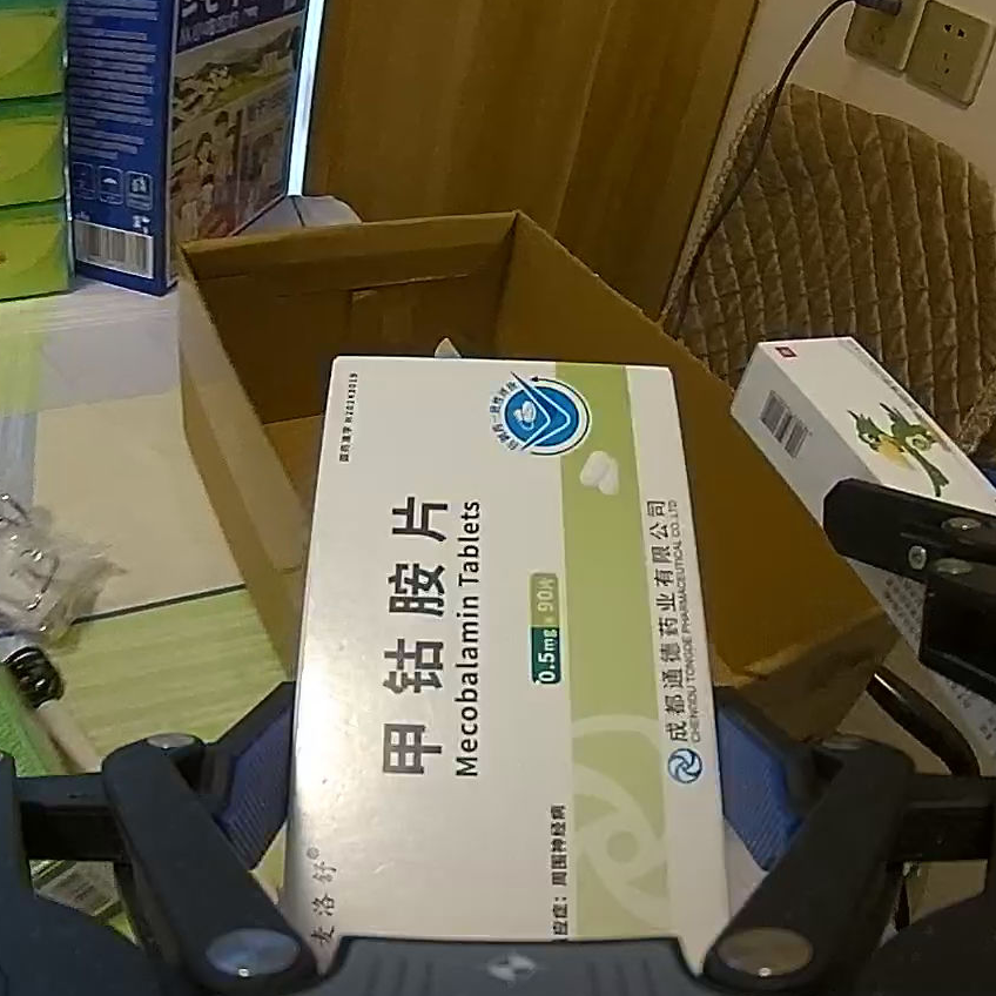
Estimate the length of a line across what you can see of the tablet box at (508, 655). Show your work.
Physical size ≈ 6.8 cm
Edges: (299, 650), (708, 660)
Size in pixels = √((708 - 299)² + (660 - 650)²) = 409 px
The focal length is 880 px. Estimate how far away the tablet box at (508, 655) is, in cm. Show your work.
Distance from the camera = focal length · physical size / size in pixels = 880 · 6.8 / 409 = 14.6 cm
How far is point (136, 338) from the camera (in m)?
0.572
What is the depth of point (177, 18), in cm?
49.1
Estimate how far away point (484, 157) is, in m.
0.855
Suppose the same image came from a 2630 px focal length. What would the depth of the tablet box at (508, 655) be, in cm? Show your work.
Distance from the camera = focal length · physical size / size in pixels = 2630 · 6.8 / 409 = 43.7 cm
